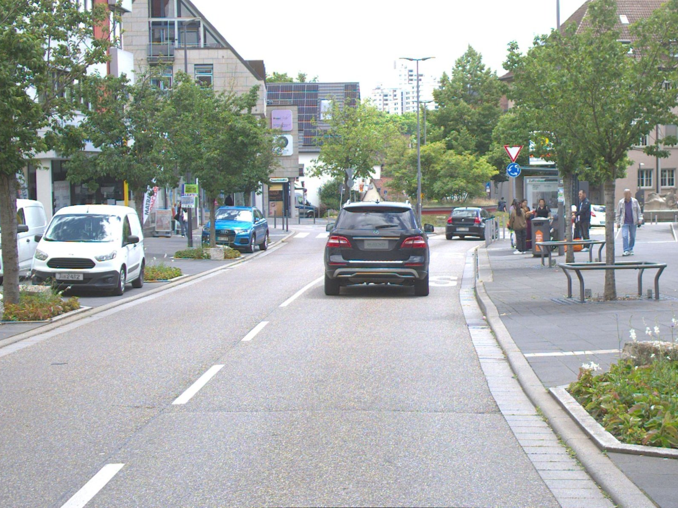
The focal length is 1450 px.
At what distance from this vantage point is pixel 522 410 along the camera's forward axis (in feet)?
38.4

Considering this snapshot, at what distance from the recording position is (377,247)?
25460 mm

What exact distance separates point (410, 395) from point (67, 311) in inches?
424

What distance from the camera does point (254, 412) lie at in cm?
1168

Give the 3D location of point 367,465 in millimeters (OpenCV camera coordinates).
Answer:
(182, 1329, 9202)

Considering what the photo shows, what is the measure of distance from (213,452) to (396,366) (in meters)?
5.42

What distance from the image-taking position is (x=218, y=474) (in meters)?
8.71

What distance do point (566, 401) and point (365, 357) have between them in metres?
4.21

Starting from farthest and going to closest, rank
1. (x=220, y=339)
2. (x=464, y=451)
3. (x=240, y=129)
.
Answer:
(x=240, y=129) > (x=220, y=339) > (x=464, y=451)

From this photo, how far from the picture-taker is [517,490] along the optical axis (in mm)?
8246

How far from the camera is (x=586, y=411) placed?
11057 millimetres

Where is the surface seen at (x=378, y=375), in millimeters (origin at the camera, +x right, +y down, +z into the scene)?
(377, 1169, 14021)

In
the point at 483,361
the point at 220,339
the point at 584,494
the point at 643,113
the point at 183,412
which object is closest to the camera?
the point at 584,494

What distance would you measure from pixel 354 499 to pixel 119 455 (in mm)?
2129

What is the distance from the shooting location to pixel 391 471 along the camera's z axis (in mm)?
8909

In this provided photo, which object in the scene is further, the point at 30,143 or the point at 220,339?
the point at 30,143

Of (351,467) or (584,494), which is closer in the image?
(584,494)

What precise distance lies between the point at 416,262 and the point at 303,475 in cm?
1676

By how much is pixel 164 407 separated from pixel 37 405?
1.17m

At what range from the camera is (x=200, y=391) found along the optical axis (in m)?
12.9

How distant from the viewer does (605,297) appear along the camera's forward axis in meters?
23.2

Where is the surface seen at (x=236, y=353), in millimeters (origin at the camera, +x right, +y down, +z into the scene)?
(-1160, 1123, 16439)

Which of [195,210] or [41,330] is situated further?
[195,210]
